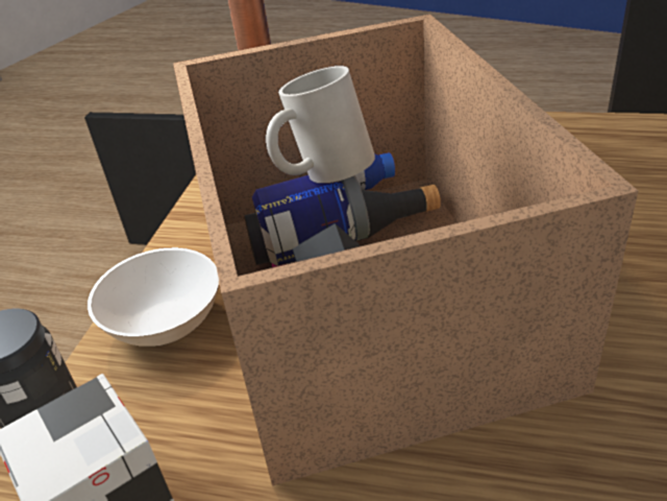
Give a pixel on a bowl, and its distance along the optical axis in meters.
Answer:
[154, 296], 0.766 meters

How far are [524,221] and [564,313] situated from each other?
11.2cm

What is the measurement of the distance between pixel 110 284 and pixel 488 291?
0.434 meters

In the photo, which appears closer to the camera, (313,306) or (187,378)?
(313,306)

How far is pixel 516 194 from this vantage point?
2.119 ft

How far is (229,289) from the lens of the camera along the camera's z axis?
0.436 m

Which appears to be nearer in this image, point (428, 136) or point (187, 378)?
point (187, 378)

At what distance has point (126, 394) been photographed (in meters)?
0.666

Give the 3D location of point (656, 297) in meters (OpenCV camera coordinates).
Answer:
(0.335, 0.049, 0.701)

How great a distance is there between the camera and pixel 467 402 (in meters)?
0.574

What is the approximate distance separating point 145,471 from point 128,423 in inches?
1.18

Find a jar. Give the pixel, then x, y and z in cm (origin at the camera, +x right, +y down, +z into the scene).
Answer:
(307, 213), at (-2.4, -3.5, 63.1)

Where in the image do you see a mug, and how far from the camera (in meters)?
(322, 126), 0.599 meters

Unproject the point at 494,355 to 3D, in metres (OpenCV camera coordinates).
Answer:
(0.130, 0.085, 0.546)

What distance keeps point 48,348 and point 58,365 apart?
0.86 inches

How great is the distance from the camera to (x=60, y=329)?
2.070 meters

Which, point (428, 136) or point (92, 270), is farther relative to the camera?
point (92, 270)

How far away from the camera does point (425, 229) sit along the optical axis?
2.705 feet

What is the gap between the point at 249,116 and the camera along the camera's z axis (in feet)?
2.591

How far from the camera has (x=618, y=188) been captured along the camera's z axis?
1.587 ft
